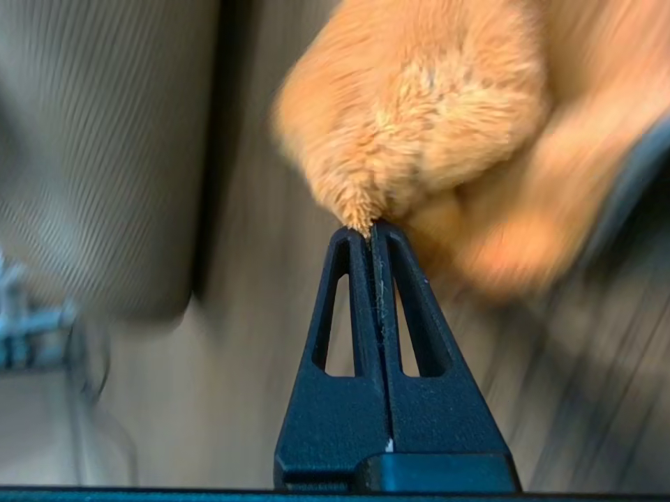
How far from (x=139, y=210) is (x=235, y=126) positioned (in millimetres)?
85

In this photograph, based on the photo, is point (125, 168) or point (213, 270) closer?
point (125, 168)

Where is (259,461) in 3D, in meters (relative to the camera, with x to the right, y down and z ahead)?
(-0.063, 0.177, 0.372)

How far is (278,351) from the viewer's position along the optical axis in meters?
0.311

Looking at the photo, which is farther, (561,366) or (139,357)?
(139,357)

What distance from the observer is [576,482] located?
15.3 centimetres

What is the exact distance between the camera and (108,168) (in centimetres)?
27.4

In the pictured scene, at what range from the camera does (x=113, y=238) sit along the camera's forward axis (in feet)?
1.003

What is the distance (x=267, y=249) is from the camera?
0.299 m

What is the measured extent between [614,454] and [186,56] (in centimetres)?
27.3

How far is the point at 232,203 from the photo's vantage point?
0.327 m

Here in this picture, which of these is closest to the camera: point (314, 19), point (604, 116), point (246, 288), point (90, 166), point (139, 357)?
point (604, 116)

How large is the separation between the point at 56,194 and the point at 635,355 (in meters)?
0.310

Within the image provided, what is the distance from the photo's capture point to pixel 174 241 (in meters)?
0.339

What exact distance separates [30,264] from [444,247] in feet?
0.979

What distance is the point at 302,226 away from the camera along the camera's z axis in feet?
0.863

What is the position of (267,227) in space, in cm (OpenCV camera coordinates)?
(-4.4, -1.5, 29.4)

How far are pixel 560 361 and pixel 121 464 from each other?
1.009 m

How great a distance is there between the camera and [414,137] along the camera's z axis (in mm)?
126

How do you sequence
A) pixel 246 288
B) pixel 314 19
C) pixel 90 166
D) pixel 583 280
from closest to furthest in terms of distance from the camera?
1. pixel 583 280
2. pixel 314 19
3. pixel 90 166
4. pixel 246 288

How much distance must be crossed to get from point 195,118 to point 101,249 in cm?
11.2

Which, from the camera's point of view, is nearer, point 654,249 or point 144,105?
point 654,249

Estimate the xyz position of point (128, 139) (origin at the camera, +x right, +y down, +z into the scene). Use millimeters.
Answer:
(-123, -66, 267)
